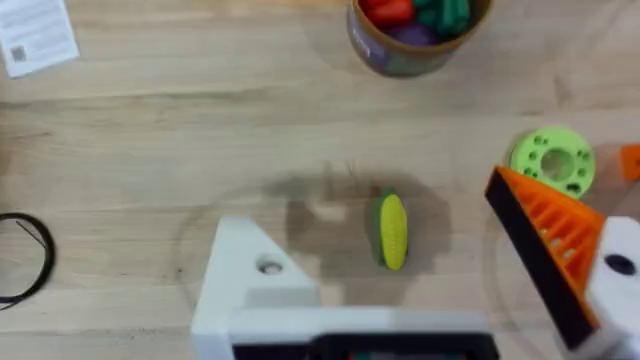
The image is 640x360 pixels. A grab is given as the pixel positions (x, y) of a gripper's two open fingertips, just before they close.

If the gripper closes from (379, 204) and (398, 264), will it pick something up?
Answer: No

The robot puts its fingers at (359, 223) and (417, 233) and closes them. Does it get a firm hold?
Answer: Yes

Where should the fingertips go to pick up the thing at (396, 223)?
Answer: [[365, 227], [412, 229]]

